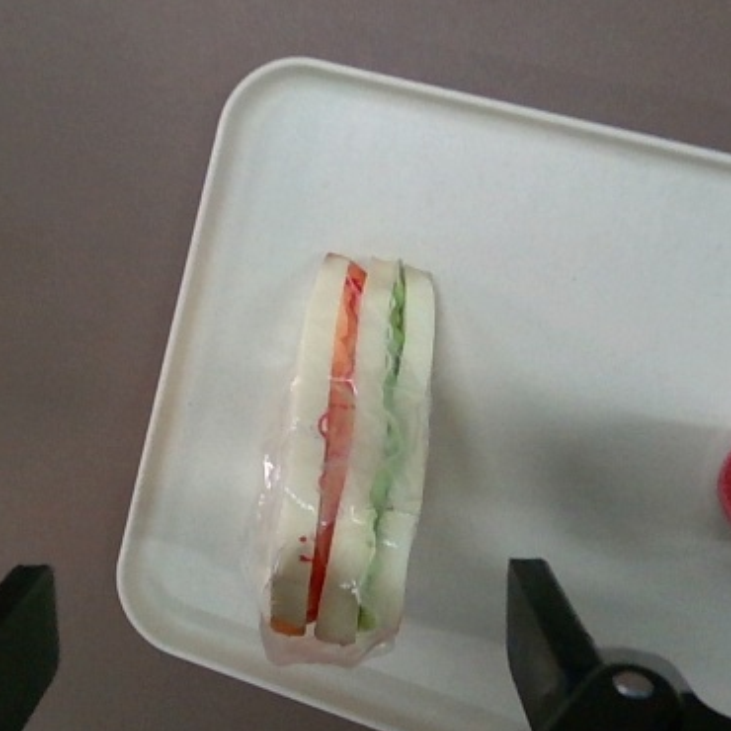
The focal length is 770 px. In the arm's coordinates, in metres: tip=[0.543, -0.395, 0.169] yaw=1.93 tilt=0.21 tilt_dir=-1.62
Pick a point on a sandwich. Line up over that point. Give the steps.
Sandwich: pixel (348, 457)
Where the gripper would land: (345, 430)
Gap right in the picture ≈ 0.002 m
Gap up in the picture ≈ -0.007 m
Picture right, in the arm's axes = (cos(yaw), sin(yaw)) = (cos(1.93), sin(1.93)) = (-0.352, 0.936)
Picture up, in the arm's axes = (-sin(yaw), cos(yaw)) = (-0.936, -0.352)
Move = gap right × picture right + gap up × picture up = 0.002 × (-0.352, 0.936) + (-0.007) × (-0.936, -0.352) = (0.006, 0.004) m
New position = tip + move = (0.543, -0.395) + (0.006, 0.004) = (0.549, -0.391) m
Length of the move = √(0.006² + 0.004²) = 0.007 m
Already lined up (within 0.02 m)? 0.007 < 0.02, so yes
